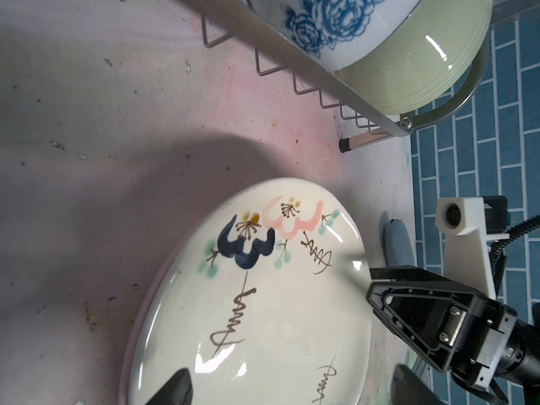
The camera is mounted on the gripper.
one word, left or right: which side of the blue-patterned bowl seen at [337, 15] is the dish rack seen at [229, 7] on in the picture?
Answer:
left
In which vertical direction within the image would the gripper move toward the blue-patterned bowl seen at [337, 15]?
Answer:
up
